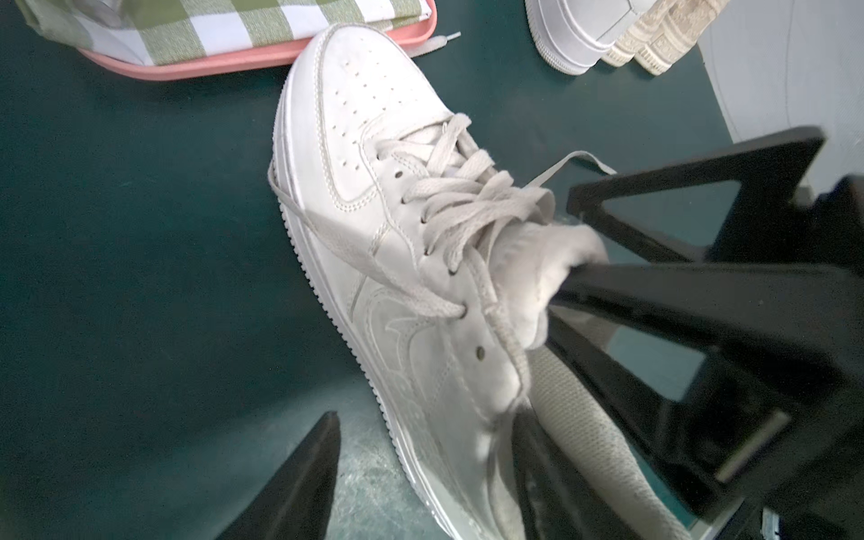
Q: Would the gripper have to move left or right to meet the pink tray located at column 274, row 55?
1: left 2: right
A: 1
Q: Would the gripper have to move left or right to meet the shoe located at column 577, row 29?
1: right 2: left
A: 1
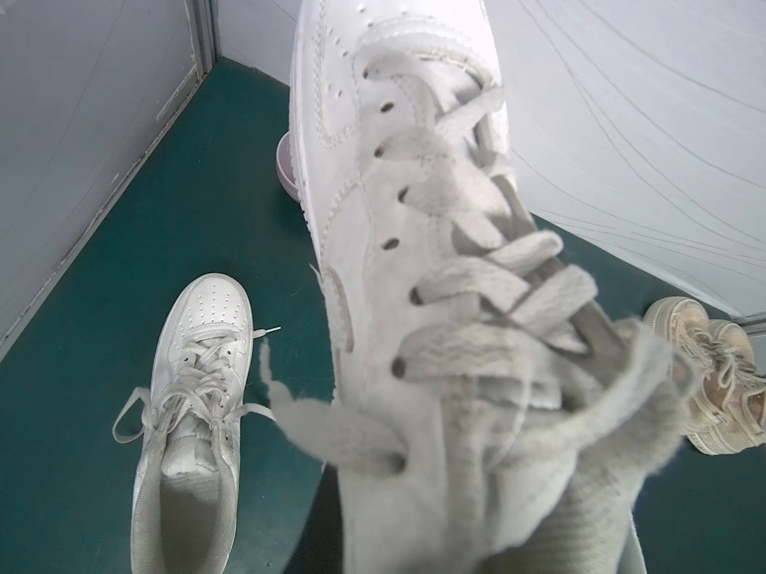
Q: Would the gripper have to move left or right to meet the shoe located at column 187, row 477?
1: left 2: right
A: 1
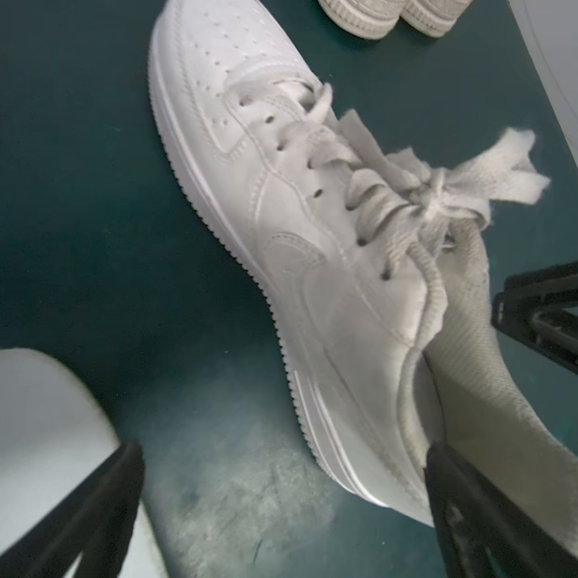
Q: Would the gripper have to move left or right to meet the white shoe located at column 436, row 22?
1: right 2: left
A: 1
